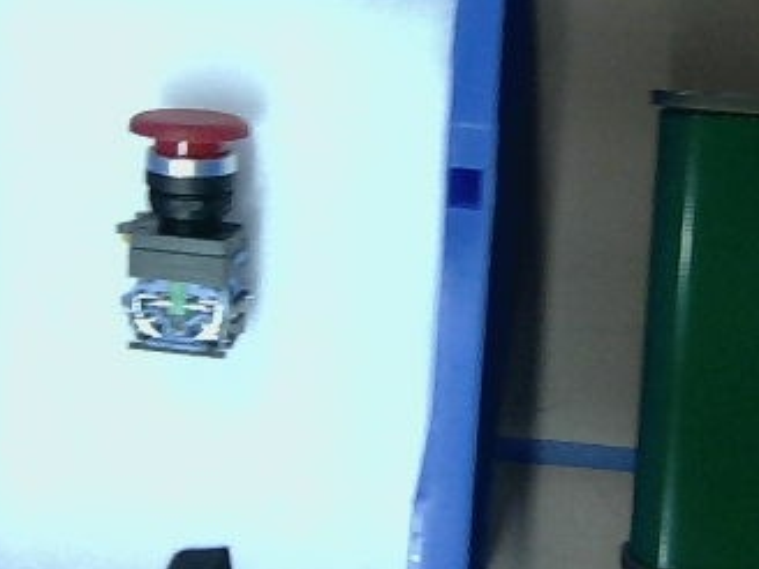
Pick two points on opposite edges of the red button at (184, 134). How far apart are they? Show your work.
True size: about 3.5 cm
Edges: (142, 134), (246, 134)
Size in pixels = 246 - 142 = 104 px
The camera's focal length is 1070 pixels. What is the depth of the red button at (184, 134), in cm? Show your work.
Depth = focal length * true size / size in pixels = 1070 * 3.5 / 104 = 36.0 cm
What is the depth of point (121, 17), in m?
0.371
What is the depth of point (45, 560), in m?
0.405
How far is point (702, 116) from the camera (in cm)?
32.5
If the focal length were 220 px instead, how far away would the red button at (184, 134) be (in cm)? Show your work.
Depth = focal length * true size / size in pixels = 220 * 3.5 / 104 = 7.4 cm
